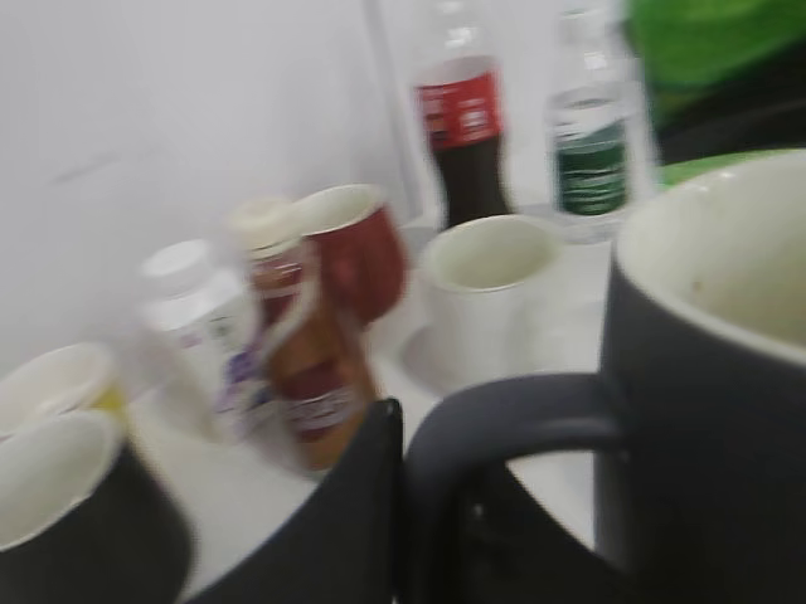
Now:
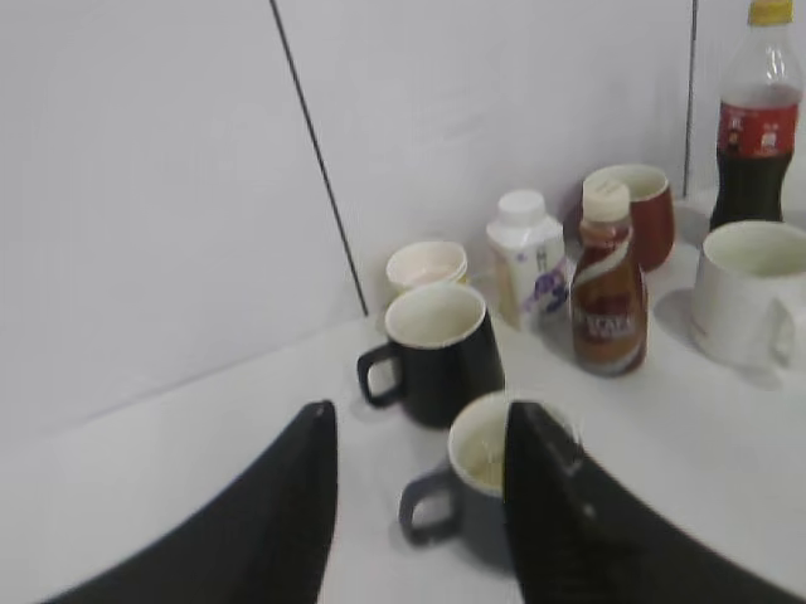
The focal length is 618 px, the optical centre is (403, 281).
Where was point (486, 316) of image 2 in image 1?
[126, 451]
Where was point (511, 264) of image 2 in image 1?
[179, 353]
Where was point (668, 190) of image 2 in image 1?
[383, 209]
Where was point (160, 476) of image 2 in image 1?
out of view
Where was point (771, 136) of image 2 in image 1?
[472, 115]
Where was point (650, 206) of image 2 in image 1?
[362, 234]
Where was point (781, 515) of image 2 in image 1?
out of view
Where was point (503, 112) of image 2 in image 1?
[134, 143]
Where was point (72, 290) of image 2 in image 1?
out of view
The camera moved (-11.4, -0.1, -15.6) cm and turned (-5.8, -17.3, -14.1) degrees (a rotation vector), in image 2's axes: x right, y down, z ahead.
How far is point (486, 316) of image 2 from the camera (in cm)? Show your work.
In image 1: (126, 451)
Lens distortion: small
Corrected for the turn = (126, 451) rotated by (5.8, 17.3, 14.1) degrees = (308, 331)
Shift in x = 308 - 486 = -178 px
Pixels from centre = 308 - 403 = -95 px
Depth = (focal length · move right - pixels from centre · move ahead) / shift = (618 · (-11.4) - (-95) · (-15.6)) / (-178) = (-7045.2 - 1482) / (-178) = -8527.2 / (-178) = 47.9 cm
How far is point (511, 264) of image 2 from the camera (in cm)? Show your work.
In image 1: (179, 353)
Lens distortion: small
Corrected for the turn = (179, 353) rotated by (5.8, 17.3, 14.1) degrees = (371, 257)
Shift in x = 371 - 511 = -140 px
Pixels from centre = 371 - 403 = -32 px
Depth = (focal length · move right - pixels from centre · move ahead) / shift = (618 · (-11.4) - (-32) · (-15.6)) / (-140) = (-7045.2 - 499.2) / (-140) = -7544.4 / (-140) = 53.9 cm
